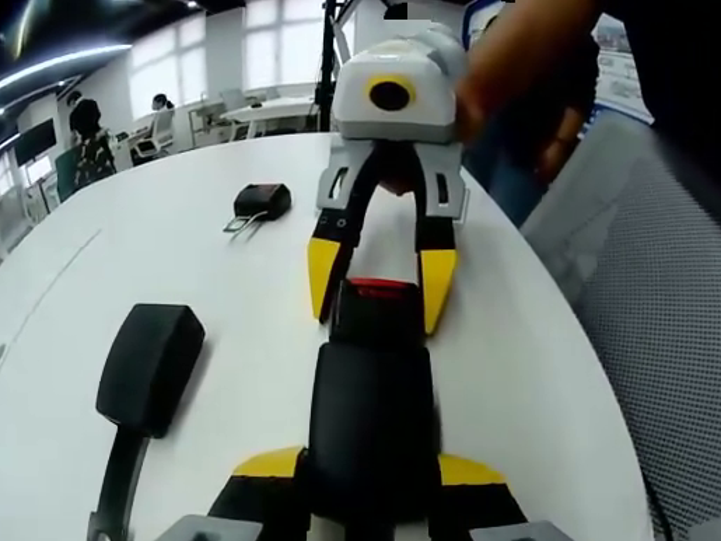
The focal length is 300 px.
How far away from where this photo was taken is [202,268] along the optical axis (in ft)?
0.744

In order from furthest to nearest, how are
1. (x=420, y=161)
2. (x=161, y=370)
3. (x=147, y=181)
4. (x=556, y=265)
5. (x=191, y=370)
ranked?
(x=147, y=181), (x=556, y=265), (x=420, y=161), (x=191, y=370), (x=161, y=370)

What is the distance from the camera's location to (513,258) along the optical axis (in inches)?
9.59

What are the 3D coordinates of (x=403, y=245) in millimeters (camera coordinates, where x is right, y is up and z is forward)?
(37, 21, 251)

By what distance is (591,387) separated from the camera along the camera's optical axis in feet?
0.444

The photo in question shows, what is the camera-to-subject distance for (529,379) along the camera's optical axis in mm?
144

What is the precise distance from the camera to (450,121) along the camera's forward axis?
0.167m

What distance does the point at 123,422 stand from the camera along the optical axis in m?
0.096

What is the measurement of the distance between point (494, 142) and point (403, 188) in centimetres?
77.4

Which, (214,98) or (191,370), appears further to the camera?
(214,98)

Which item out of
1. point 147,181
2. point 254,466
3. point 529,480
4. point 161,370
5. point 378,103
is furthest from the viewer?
point 147,181

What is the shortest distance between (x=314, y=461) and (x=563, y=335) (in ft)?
0.596

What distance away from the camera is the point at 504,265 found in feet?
0.766

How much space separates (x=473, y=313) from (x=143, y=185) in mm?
624

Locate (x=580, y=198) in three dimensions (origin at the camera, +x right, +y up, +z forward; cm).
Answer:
(21.5, 8.1, 23.1)

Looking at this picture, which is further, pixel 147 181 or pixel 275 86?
pixel 275 86

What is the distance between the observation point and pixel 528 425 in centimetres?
12.1

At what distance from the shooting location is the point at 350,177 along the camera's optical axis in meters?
0.192

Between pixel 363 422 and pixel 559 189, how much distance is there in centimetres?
29.8

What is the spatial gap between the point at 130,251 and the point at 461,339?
33.8 cm

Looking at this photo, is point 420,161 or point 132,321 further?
point 420,161

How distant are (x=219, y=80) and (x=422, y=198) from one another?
171.99 inches

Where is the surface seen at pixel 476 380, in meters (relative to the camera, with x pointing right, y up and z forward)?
(0.064, -0.058, 0.145)
